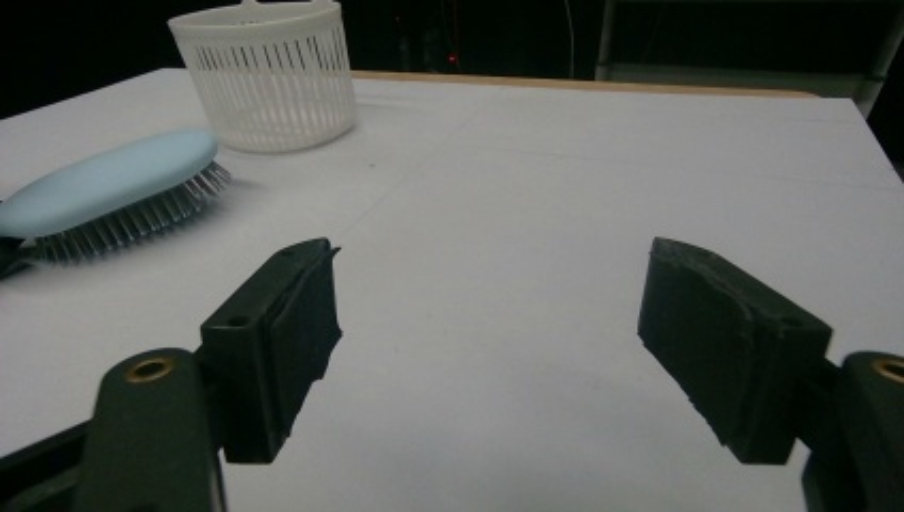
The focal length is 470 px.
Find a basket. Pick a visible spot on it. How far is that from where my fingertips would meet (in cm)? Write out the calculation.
Where the fingertips would meet: at (487, 282), depth ≈ 11.2 cm
Basket: at (265, 54), depth ≈ 31.4 cm
Forward = object depth − fingertip depth = 31.4 − 11.2 = 20.2 cm
Right of the fingertips ≈ -13.5 cm
Down from the fingertips ≈ -14.4 cm
Distance = √(forward² + right² + down²) = √(20.2² + (-13.5)² + (-14.4)²) = 28.2 cm
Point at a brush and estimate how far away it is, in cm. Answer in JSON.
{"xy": [124, 195], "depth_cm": 24.9}
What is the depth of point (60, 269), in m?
0.254
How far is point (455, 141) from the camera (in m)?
0.356
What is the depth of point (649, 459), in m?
0.142
